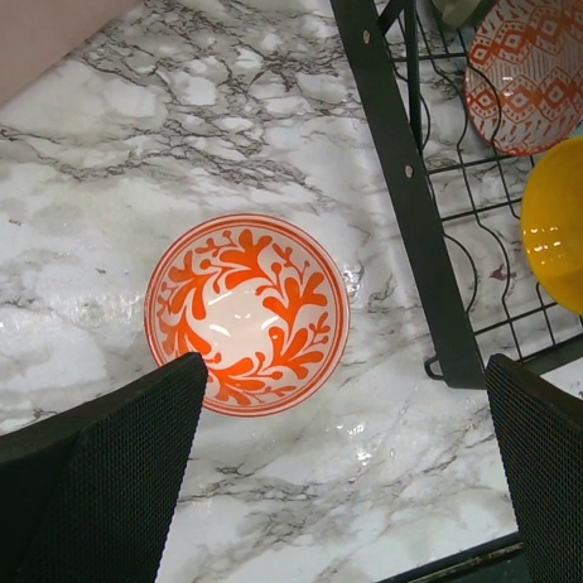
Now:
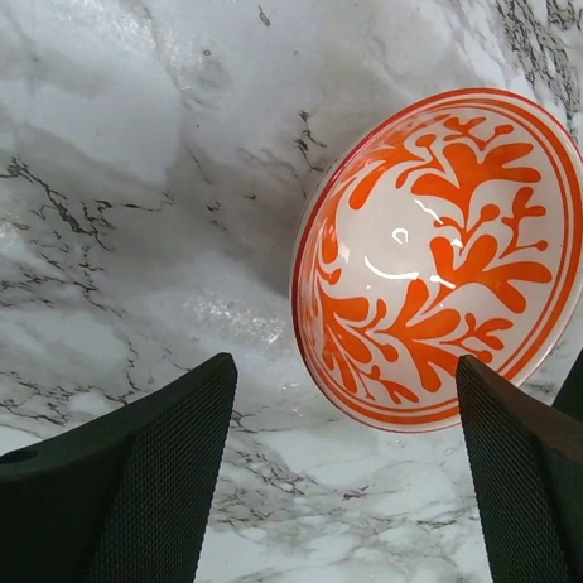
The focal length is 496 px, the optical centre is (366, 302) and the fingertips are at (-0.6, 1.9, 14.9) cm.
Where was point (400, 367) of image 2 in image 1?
[285, 378]
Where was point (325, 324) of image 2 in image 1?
[223, 383]
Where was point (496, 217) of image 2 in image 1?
[281, 267]
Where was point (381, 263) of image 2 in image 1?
[242, 334]
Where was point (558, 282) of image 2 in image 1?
[326, 274]
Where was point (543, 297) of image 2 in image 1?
[328, 286]
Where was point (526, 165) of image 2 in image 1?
[260, 237]
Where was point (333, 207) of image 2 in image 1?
[186, 326]
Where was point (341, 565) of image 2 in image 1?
[389, 532]
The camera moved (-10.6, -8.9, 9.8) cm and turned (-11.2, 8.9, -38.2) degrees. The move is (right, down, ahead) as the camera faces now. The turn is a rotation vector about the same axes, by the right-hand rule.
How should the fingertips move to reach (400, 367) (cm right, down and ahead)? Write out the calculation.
Same point in image 1: (285, 378)
Lens distortion: small
Without the rotation = (285, 378) rotated by (11.2, -8.9, 38.2) degrees = (209, 194)
Parallax in x = 209 − 400 = -191 px
Pixels from centre = 209 − 366 = -157 px
Depth = (focal length × move right − pixels from centre × move ahead) ÷ parallax = (496 × (-10.6) − (-157) × 9.8) ÷ (-191) = (-5257.6 − (-1538.6)) ÷ (-191) = -3719 ÷ (-191) = 19.5 cm
Right of the camera = (x − centre x) × depth ÷ focal length = (400 − 366) × 19.5 ÷ 496 = 1.3 cm
Down from the camera = (y − centre y) × depth ÷ focal length = (367 − 302) × 19.5 ÷ 496 = 2.6 cm
Offset = (right, down, depth) − fingertips = (1.3, 2.6, 19.5) − (-0.6, 1.9, 14.9) = (1.9, 0.7, 4.6) cm
Between the fingers? no
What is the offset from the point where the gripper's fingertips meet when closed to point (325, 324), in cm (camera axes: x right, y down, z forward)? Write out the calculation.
Same point in image 1: (223, 383)
Lens distortion: small
Without the rotation = (223, 383) rotated by (11.2, -8.9, 38.2) degrees = (150, 155)
Parallax in x = 150 − 325 = -175 px
Pixels from centre = 150 − 366 = -216 px
Depth = (focal length × move right − pixels from centre × move ahead) ÷ parallax = (496 × (-10.6) − (-216) × 9.8) ÷ (-175) = (-5257.6 − (-2116.8)) ÷ (-175) = -3140.8 ÷ (-175) = 17.9 cm
Right of the camera = (x − centre x) × depth ÷ focal length = (325 − 366) × 17.9 ÷ 496 = -1.5 cm
Down from the camera = (y − centre y) × depth ÷ focal length = (324 − 302) × 17.9 ÷ 496 = 0.8 cm
Offset = (right, down, depth) − fingertips = (-1.5, 0.8, 17.9) − (-0.6, 1.9, 14.9) = (-0.9, -1.1, 3.0) cm
Between the fingers? no
